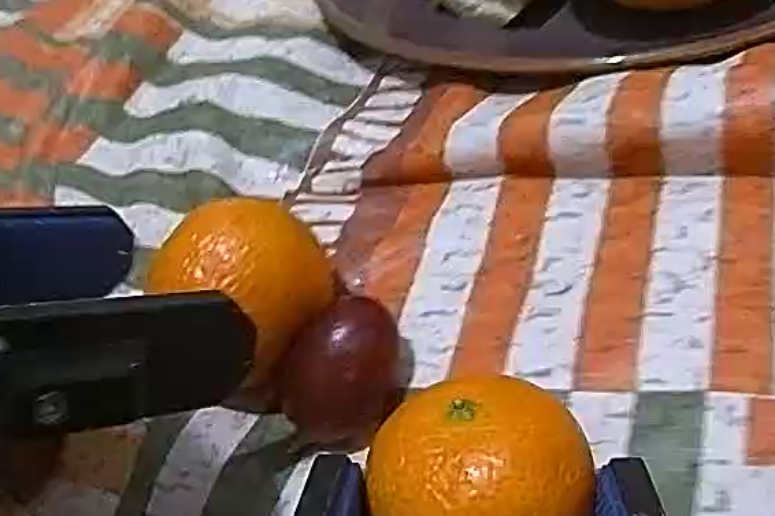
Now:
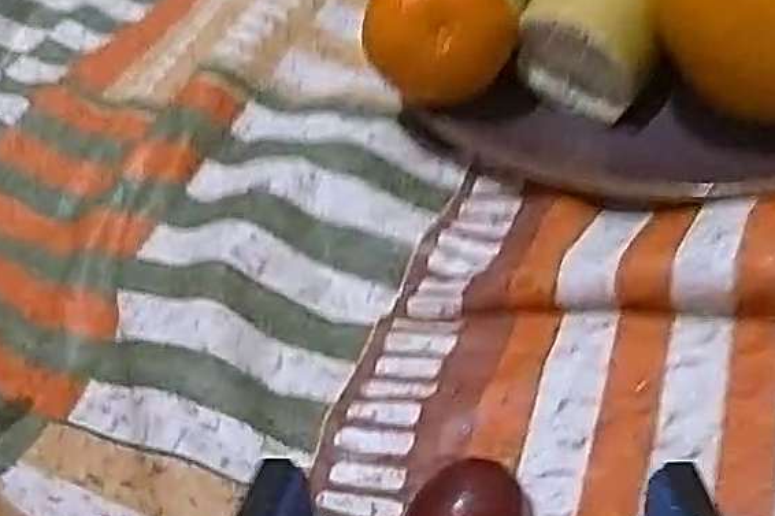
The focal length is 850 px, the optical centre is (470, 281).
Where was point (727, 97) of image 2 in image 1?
out of view
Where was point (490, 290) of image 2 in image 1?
[387, 163]
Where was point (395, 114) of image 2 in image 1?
[313, 32]
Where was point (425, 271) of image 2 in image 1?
[329, 153]
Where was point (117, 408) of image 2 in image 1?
hidden
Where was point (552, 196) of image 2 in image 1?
[447, 82]
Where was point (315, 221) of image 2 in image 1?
[233, 115]
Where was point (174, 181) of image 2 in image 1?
[113, 98]
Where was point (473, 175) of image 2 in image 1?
[380, 76]
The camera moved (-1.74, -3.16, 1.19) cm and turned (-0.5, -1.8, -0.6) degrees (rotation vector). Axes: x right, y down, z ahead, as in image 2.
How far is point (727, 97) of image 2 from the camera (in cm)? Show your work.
Match in image 1: out of view, so can't triangulate
Depth by eye ≈ 18.3 cm
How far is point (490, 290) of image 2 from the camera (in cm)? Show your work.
Match in image 1: (387, 163)
Lens distortion: small
Corrected for the turn = (387, 163) rotated by (0.5, 1.8, 0.6) degrees = (415, 155)
Parallax in y = 155 - 290 = -135 px
Pixels from centre = 155 - 281 = -126 px
Depth = (focal length * move down - pixels from centre * move ahead) / parallax = (850 * (-3.16) - (-126) * 1.19) / (-135) = (-2686 - (-149.94)) / (-135) = -2536.06 / (-135) = 18.8 cm
